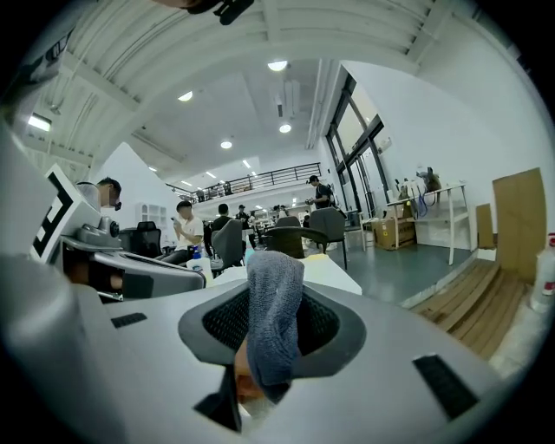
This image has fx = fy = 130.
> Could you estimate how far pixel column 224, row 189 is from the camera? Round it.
around 6.7 meters
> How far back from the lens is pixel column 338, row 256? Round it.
around 2.1 meters
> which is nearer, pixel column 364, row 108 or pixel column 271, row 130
pixel column 364, row 108
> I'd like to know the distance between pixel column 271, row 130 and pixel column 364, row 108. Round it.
around 4.0 meters
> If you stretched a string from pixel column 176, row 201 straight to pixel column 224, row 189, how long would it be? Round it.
around 2.8 meters
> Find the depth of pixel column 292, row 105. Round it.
around 4.1 meters
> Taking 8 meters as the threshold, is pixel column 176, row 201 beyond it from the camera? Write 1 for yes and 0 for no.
0
